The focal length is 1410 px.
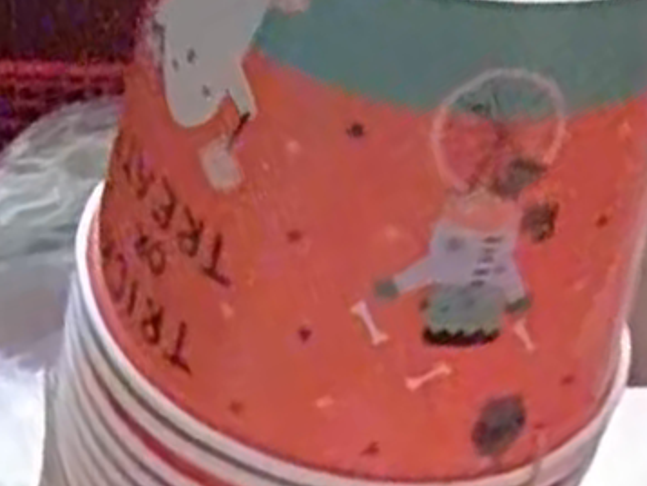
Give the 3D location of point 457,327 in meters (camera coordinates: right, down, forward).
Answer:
(0.032, 0.020, 0.347)

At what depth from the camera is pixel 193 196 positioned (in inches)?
13.89

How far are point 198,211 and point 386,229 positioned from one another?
2.00 inches

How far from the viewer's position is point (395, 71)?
0.313 meters

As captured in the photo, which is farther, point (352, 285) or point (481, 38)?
point (352, 285)

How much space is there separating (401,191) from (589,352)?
0.083 m

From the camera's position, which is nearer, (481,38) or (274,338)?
(481,38)

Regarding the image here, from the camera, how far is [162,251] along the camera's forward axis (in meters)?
0.370

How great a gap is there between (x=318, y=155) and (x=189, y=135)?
35 mm

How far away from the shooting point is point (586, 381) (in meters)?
0.386

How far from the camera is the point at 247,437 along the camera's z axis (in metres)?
0.373

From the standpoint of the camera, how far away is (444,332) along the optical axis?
1.139 feet

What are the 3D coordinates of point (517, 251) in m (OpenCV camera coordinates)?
(0.045, 0.002, 0.339)

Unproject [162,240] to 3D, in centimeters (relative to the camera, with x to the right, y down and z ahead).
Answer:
(-4.2, -0.1, 36.8)

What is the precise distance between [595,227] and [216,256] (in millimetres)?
93

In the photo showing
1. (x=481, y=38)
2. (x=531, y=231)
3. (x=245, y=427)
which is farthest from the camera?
(x=245, y=427)

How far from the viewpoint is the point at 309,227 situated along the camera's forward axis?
34.0 centimetres

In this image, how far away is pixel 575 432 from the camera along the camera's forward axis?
1.289 feet

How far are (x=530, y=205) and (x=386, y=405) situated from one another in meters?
0.064

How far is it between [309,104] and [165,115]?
0.046 meters

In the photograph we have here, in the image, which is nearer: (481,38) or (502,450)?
(481,38)

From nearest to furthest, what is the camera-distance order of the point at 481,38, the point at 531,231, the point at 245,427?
1. the point at 481,38
2. the point at 531,231
3. the point at 245,427

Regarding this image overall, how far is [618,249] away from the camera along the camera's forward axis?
36.2 cm
